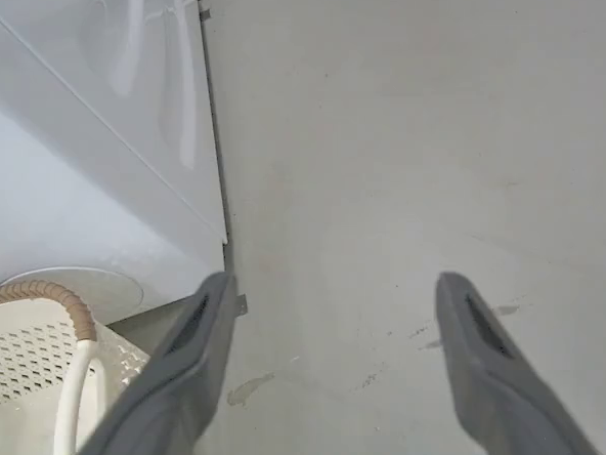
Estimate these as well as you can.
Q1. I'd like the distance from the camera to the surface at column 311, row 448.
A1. Maybe 14.9 in.

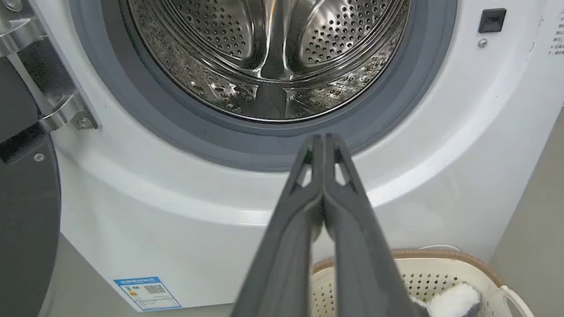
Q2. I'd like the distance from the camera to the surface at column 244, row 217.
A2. Maybe 17.2 in.

